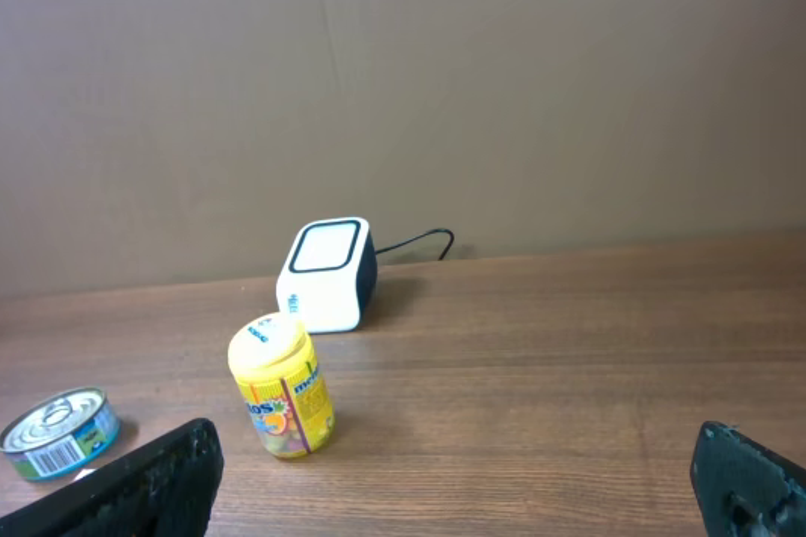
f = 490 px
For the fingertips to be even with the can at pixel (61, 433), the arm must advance 21.4 centimetres.
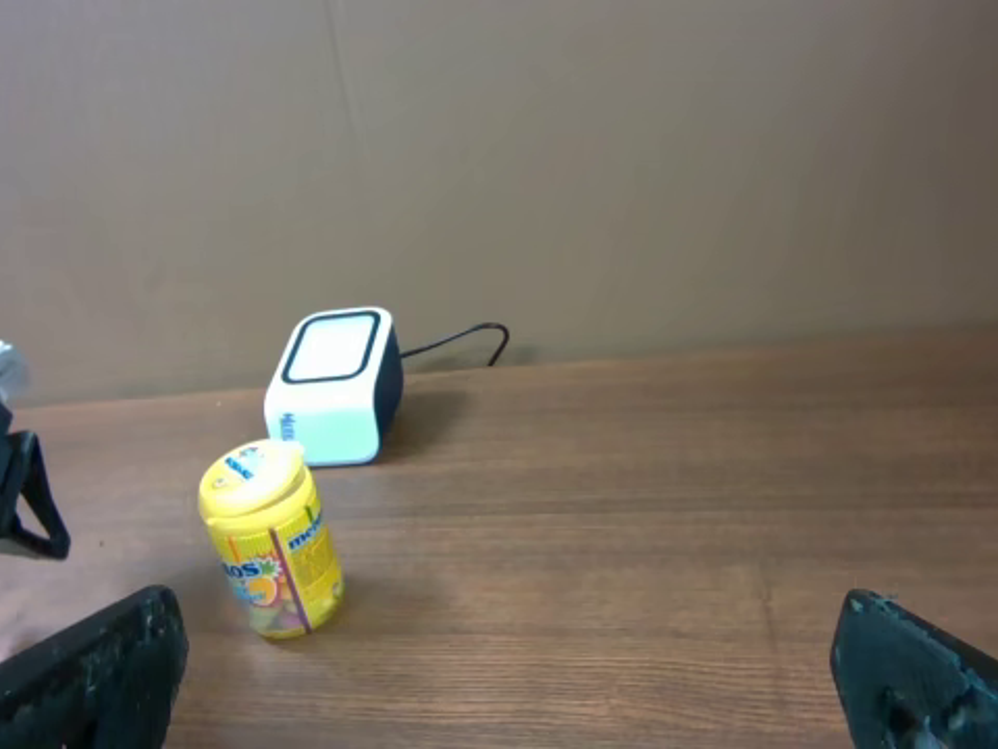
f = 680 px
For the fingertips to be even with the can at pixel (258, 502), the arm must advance 19.8 centimetres.
